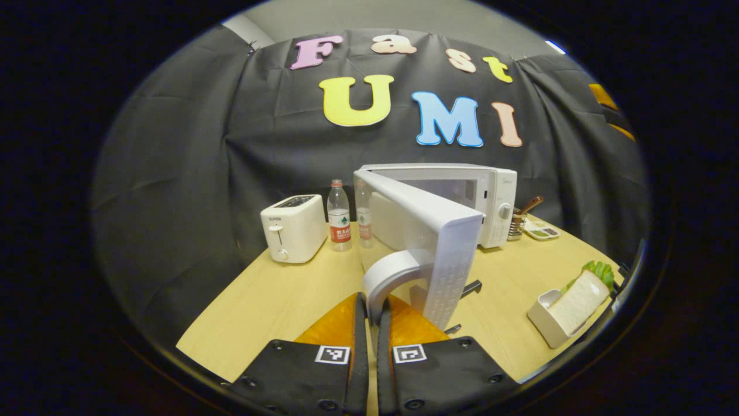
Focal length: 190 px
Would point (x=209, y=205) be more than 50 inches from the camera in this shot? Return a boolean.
False

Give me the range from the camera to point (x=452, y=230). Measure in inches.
3.5

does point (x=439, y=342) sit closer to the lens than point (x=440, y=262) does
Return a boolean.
True

